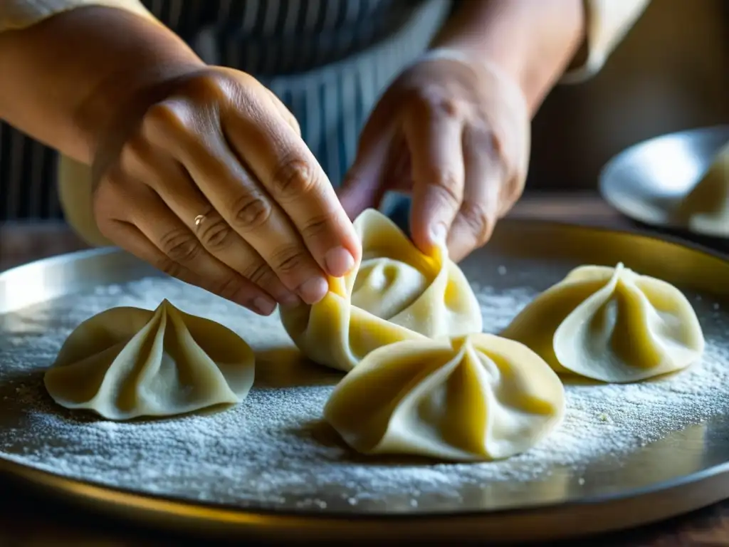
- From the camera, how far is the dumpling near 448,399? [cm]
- The camera is 52.3 centimetres from the dumpling near 448,399.
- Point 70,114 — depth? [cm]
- Somewhere near 59.8 centimetres.
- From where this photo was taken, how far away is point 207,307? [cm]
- Its depth is about 66.8 centimetres.
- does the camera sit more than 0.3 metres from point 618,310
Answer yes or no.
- Yes.
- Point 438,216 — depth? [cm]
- The depth is 61.3 centimetres.
